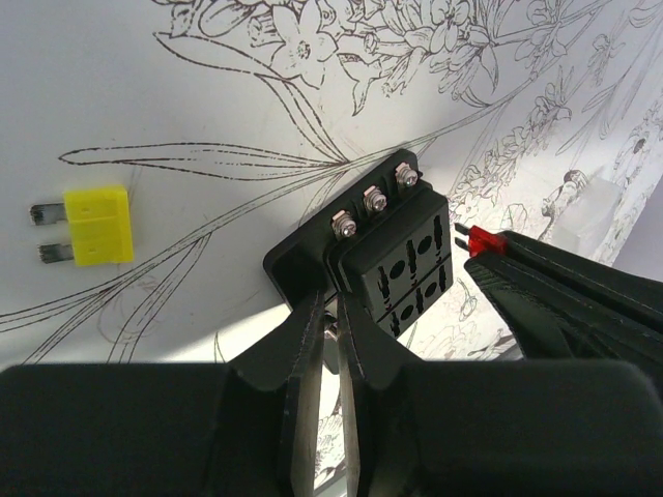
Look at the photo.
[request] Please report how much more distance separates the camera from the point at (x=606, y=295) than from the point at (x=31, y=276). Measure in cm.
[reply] 2.0 centimetres.
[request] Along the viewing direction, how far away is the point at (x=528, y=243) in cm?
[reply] 13.0 centimetres.
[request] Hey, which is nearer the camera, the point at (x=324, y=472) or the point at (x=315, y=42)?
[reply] The point at (x=315, y=42).
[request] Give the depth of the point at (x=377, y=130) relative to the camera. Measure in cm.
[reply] 14.1 centimetres.
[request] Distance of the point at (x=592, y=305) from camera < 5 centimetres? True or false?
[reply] False.
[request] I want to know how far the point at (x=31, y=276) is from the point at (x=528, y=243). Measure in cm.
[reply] 13.8 centimetres.
